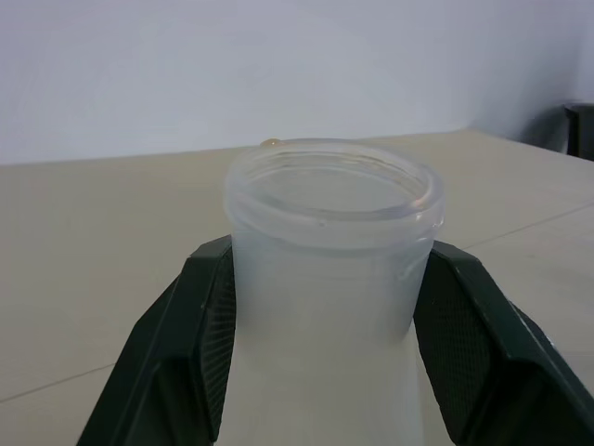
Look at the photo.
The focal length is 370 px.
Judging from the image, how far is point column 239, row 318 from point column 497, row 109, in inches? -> 38.8 inches
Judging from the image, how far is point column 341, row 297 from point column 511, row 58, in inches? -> 38.4 inches
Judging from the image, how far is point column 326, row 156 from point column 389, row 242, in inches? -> 1.6 inches
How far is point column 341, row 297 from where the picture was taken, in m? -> 0.077 meters
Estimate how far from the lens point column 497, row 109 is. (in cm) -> 87.8 centimeters
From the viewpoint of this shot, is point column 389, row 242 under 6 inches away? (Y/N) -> Y
